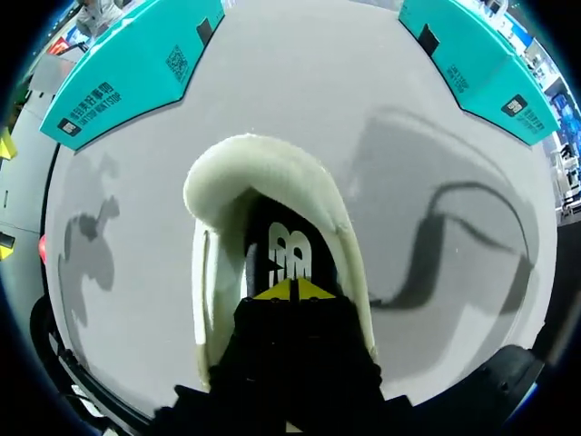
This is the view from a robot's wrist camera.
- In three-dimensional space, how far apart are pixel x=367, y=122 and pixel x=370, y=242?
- 4.8 inches
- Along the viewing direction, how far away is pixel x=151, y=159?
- 7.1 inches
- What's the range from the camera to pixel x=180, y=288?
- 6.1 inches
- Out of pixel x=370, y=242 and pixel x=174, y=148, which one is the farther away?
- pixel x=174, y=148
